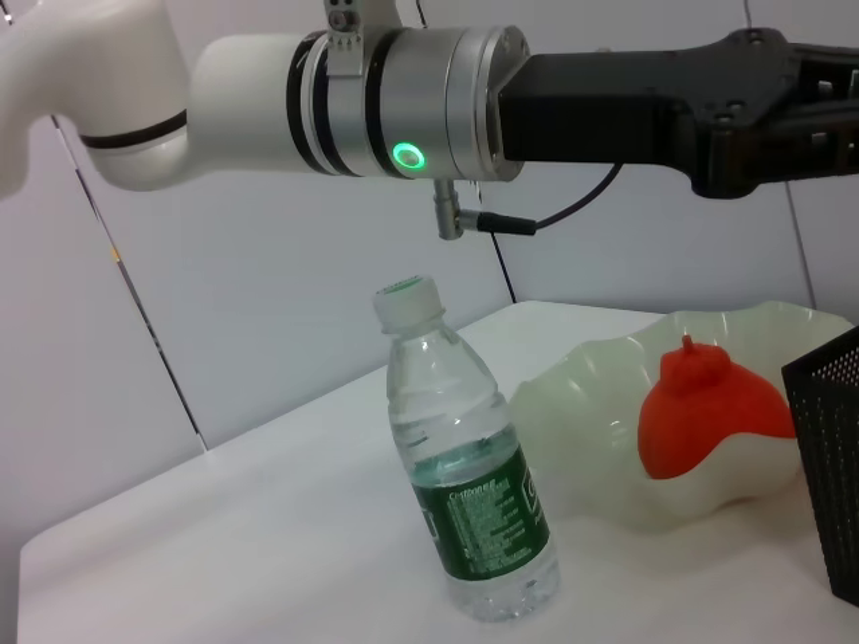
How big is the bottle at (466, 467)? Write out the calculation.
True size ≈ 17.8 cm
Edges: (403, 282), (517, 616)
Apparent size = √((517 − 403)² + (616 − 282)²) = 353 px
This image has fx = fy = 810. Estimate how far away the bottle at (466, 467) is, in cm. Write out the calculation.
Depth = focal length × true size / apparent size = 810 × 17.8 / 353 = 40.8 cm
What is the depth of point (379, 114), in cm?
32.2
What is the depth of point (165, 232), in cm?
80.8
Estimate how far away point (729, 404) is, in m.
0.43
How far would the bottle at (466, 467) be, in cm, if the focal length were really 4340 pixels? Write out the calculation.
Depth = focal length × true size / apparent size = 4340 × 17.8 / 353 = 218.8 cm
